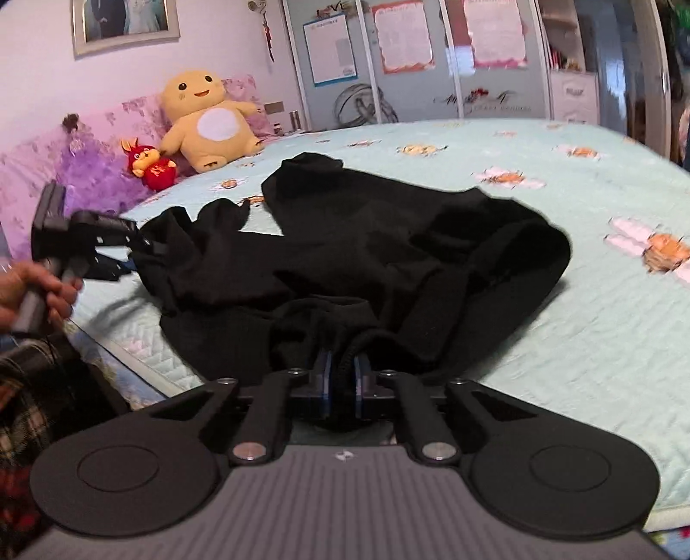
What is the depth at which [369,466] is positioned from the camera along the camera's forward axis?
0.173 ft

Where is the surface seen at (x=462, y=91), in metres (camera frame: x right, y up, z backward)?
(0.856, 1.431, -2.016)

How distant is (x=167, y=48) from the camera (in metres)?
1.361

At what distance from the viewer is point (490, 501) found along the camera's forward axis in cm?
4.1

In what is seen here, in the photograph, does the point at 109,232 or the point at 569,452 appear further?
the point at 109,232

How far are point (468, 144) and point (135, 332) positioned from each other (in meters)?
0.916

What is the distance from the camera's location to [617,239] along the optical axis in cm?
29.2

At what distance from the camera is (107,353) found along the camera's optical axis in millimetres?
294

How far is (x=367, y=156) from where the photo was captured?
858 millimetres

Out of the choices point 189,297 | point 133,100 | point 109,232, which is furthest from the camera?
point 133,100

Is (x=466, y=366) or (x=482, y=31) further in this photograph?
(x=482, y=31)

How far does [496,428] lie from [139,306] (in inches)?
17.19

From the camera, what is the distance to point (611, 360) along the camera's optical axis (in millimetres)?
170

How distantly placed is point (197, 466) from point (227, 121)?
1.732m

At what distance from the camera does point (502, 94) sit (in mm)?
1878

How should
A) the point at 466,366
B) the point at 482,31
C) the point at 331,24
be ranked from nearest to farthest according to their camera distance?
the point at 466,366 → the point at 482,31 → the point at 331,24

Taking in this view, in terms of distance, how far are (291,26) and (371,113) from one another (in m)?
1.161

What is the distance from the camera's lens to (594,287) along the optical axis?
0.778 feet

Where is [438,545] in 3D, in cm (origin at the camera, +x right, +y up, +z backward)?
(1.3, -3.9, -3.4)

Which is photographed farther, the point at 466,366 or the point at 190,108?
the point at 190,108

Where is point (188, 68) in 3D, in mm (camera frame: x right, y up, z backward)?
(-1012, 1354, -1540)

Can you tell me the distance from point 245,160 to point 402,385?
147.1 cm

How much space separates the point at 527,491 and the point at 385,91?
275.9 cm
